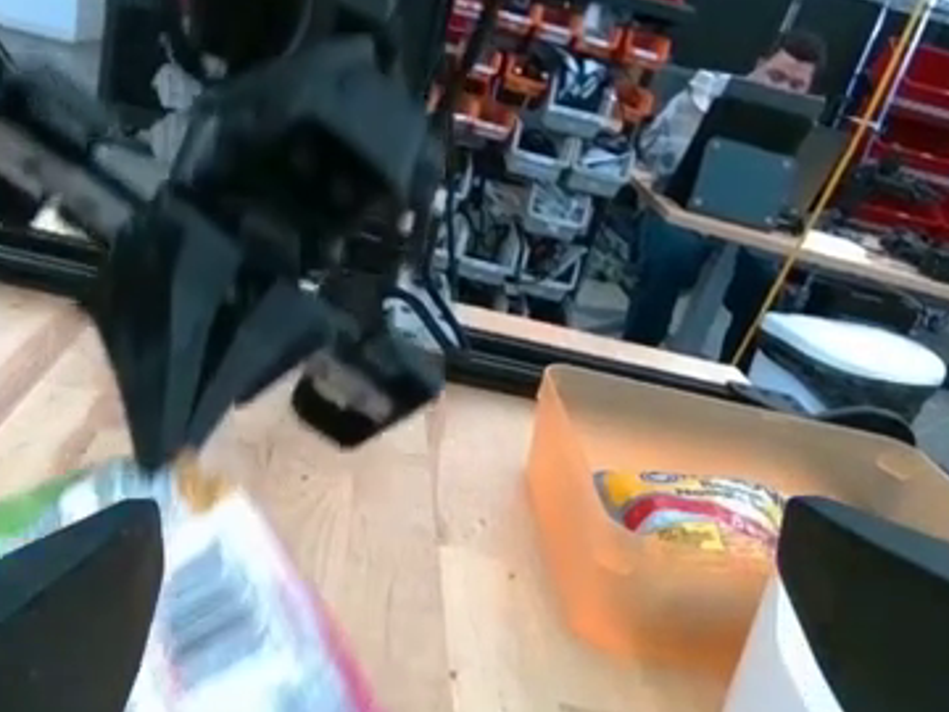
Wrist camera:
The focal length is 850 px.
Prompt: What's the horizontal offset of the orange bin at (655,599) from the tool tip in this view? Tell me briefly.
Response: Estimate: 10.8 cm right.

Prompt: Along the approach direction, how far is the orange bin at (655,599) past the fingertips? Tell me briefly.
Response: The orange bin at (655,599) is 22.7 cm ahead.

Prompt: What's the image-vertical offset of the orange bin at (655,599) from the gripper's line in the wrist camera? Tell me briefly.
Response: Looks like 16.9 cm down.

